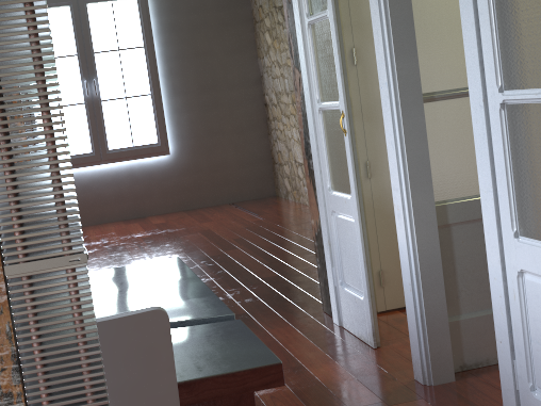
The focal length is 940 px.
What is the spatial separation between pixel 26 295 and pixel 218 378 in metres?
0.93

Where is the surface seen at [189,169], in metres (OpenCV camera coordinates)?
(-0.97, -0.39, 11.14)

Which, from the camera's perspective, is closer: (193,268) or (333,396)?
(333,396)

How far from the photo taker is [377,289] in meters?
5.13

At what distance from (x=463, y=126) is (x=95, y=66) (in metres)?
7.40

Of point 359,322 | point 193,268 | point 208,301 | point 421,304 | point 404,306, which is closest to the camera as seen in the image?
point 208,301

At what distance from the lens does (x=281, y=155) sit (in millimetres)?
10844

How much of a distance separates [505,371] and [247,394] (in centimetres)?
98

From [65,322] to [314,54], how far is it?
141 inches

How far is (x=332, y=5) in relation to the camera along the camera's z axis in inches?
170

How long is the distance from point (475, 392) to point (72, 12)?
801 cm

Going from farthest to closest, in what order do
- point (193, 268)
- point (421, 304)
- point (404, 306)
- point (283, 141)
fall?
point (283, 141)
point (193, 268)
point (404, 306)
point (421, 304)

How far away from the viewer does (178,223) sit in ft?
33.0

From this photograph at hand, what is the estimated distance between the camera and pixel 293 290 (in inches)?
237

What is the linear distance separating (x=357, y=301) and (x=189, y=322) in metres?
2.03

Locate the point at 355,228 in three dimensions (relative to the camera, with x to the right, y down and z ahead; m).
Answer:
(0.41, 0.12, 4.54)

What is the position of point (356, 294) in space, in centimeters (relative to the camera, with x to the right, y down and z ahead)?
(42, 45, 467)

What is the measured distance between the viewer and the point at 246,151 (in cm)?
1128

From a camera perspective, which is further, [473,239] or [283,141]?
[283,141]

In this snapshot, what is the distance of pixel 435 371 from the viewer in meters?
3.88

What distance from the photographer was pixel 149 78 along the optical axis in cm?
1082

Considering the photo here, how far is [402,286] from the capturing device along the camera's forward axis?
5158 millimetres

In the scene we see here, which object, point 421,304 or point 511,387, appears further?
point 421,304
